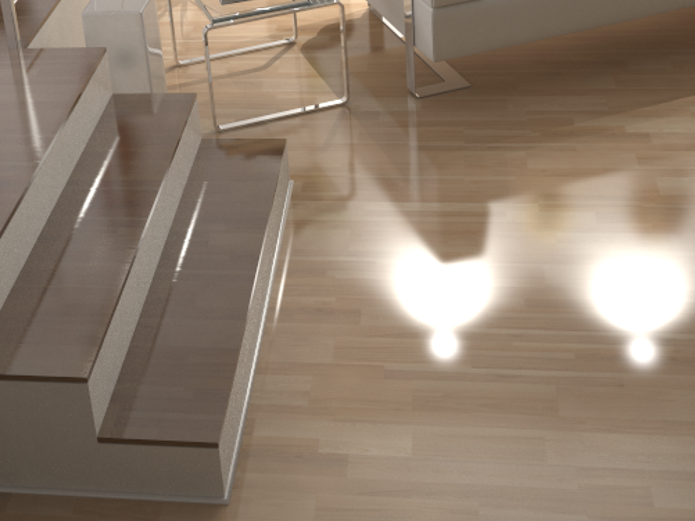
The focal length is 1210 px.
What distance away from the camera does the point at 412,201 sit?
351 cm

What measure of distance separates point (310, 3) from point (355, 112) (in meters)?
0.40

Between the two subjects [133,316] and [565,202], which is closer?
[133,316]

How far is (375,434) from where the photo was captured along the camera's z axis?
9.11 feet

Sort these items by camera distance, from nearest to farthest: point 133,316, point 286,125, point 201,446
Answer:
point 201,446
point 133,316
point 286,125

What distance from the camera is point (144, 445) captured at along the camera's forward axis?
2.57 metres

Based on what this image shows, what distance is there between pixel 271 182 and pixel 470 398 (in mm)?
835

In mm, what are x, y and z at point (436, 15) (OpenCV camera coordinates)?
(278, -736, 3698)

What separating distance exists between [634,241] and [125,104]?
1.42 metres

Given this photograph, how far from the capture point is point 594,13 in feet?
12.8

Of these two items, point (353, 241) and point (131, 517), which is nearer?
point (131, 517)

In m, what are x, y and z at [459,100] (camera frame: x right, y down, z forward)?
(0.37, -0.51, 3.98)

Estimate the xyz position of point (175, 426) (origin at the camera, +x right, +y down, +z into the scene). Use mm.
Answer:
(-352, 330, 2590)

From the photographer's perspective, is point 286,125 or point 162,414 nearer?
point 162,414

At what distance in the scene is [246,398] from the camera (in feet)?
9.40

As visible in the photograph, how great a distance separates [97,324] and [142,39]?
124 cm

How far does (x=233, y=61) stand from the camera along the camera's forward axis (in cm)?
429

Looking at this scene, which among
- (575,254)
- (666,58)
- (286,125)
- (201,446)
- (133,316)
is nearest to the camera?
(201,446)

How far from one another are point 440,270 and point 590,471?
2.39 feet

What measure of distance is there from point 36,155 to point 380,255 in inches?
37.4

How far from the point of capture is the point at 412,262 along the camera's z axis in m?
3.27

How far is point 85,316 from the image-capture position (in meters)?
2.64

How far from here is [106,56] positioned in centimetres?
340
